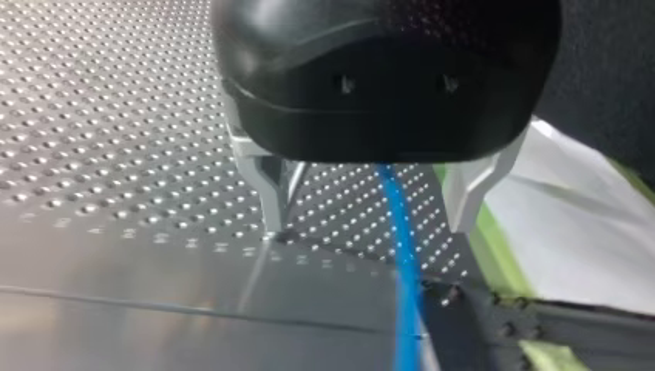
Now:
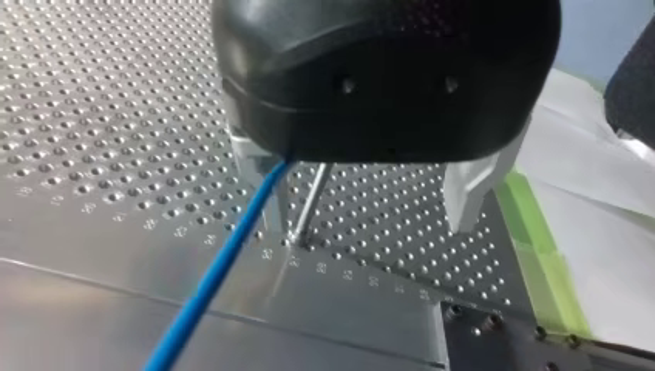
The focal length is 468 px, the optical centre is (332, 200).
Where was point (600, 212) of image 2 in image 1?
[526, 188]
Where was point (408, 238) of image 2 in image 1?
[373, 225]
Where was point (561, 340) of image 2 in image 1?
[512, 302]
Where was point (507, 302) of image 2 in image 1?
[463, 273]
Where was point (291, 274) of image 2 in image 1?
[273, 268]
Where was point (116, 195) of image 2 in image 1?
[90, 207]
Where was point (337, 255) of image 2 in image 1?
[314, 247]
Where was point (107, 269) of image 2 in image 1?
[98, 281]
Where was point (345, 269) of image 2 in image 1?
[323, 259]
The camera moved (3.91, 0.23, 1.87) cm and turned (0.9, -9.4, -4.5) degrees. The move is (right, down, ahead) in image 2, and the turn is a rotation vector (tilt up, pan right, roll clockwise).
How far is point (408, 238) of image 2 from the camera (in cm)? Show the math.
Match in image 1: (373, 225)
Lens distortion: small
With the camera's turn undone = (373, 225) rotated by (-0.9, 9.4, 4.5) degrees = (450, 240)
Disparity in x = 450 - 408 = 42 px
Pixels from centre = 450 - 332 = 118 px
Depth = (focal length · move right - pixels from centre · move ahead) / disparity = (468 · 3.91 - 118 · 1.87) / 42 = (1829.88 - 220.66) / 42 = 1609.22 / 42 = 38.3 cm
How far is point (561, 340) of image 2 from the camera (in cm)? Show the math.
Match in image 1: (512, 302)
Lens distortion: small
With the camera's turn undone = (512, 302) rotated by (-0.9, 9.4, 4.5) degrees = (598, 337)
Disparity in x = 598 - 561 = 37 px
Pixels from centre = 598 - 332 = 266 px
Depth = (focal length · move right - pixels from centre · move ahead) / disparity = (468 · 3.91 - 266 · 1.87) / 37 = (1829.88 - 497.42) / 37 = 1332.46 / 37 = 36.0 cm
